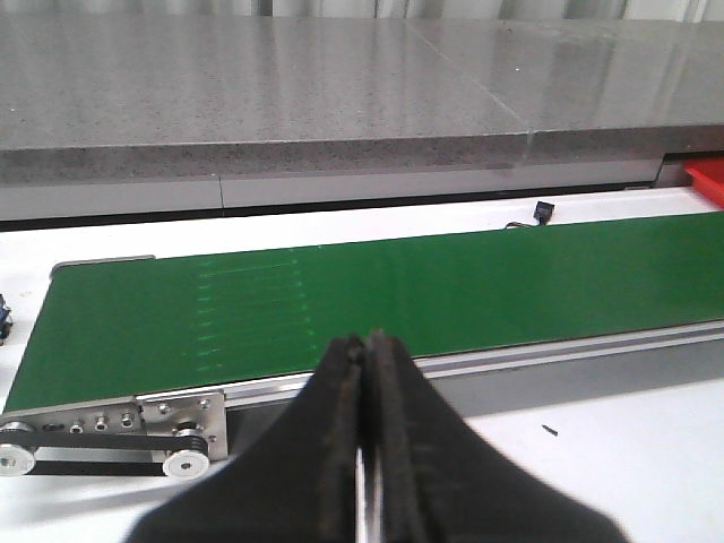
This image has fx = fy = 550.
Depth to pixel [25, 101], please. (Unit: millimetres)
Pixel [25, 101] sits 667 millimetres from the camera.
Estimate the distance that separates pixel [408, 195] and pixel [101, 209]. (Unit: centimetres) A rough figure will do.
Measured point to point, pixel [408, 195] and pixel [101, 209] are 36 centimetres apart.
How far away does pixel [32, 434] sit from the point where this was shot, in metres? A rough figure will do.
The depth of pixel [32, 434] is 0.32 metres.
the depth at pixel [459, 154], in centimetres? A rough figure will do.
Pixel [459, 154] sits 67 centimetres from the camera.
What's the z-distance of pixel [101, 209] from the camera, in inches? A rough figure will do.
The range from the camera to pixel [101, 209] is 25 inches.
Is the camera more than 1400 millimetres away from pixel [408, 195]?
no
